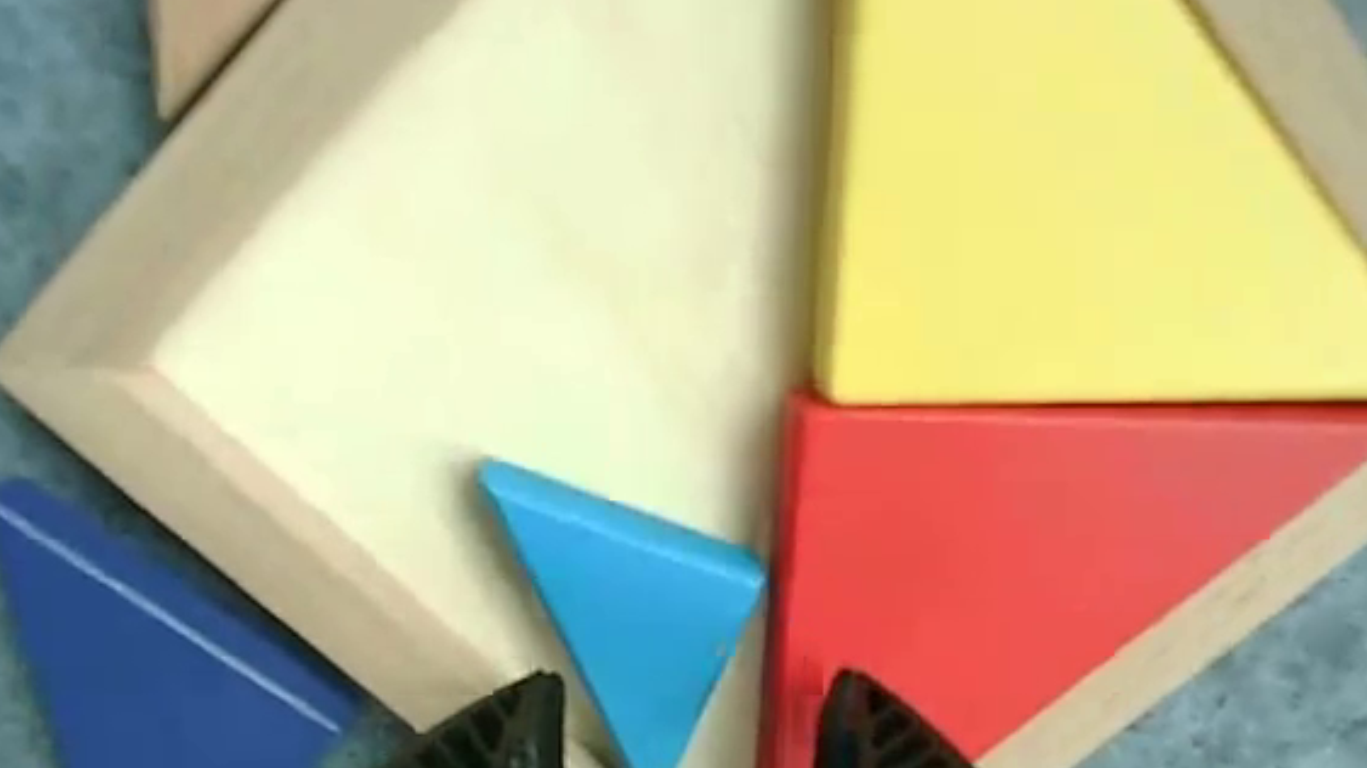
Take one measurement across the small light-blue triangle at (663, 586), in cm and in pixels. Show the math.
Real size ≈ 2.3 cm
Opposite edges: (562, 639), (741, 547)
Size in the image = √((741 - 562)² + (639 - 547)²) = 201 px
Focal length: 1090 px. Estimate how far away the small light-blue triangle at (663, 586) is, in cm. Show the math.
Depth = focal length · real size / size in the image = 1090 · 2.3 / 201 = 12.5 cm
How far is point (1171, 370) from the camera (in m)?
0.115
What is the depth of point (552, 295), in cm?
11.8
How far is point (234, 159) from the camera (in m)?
0.107
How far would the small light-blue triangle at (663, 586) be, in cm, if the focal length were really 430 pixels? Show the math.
Depth = focal length · real size / size in the image = 430 · 2.3 / 201 = 4.9 cm
